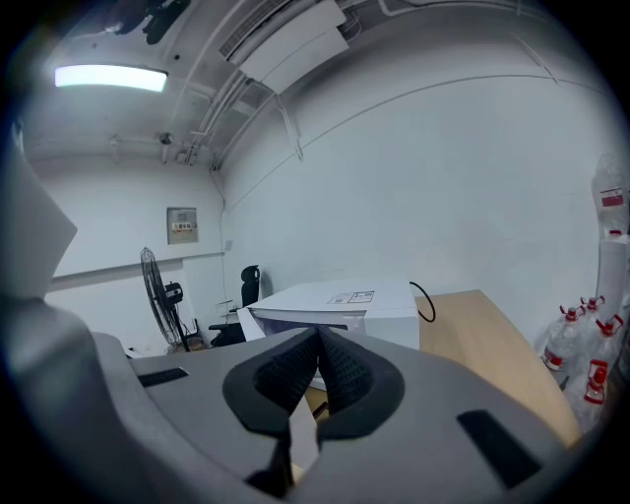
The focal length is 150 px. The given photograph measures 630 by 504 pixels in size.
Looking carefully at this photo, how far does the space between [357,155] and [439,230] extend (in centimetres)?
80.3

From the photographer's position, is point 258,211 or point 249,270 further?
point 258,211

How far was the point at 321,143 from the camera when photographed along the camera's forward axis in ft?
3.87

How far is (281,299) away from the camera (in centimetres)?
43.7

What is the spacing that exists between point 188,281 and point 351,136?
2.77 meters

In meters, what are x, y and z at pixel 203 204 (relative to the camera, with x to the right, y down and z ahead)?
(-1.940, -0.833, 2.115)

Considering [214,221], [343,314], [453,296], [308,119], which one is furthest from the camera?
[214,221]

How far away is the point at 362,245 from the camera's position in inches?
42.47

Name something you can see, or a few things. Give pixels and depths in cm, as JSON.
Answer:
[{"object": "oven", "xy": [345, 300], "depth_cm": 31.7}]

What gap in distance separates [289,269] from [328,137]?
132.6cm

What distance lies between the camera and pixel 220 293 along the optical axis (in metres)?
2.19

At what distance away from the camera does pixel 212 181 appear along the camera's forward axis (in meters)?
2.23

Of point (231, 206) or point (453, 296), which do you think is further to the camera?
point (231, 206)

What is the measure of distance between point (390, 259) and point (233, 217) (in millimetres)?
2263

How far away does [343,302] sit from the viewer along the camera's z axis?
0.31 meters

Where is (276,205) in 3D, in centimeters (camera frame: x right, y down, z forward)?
(-45.1, -52.7, 156.7)

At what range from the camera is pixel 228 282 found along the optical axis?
2313mm

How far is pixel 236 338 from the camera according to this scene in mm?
1378
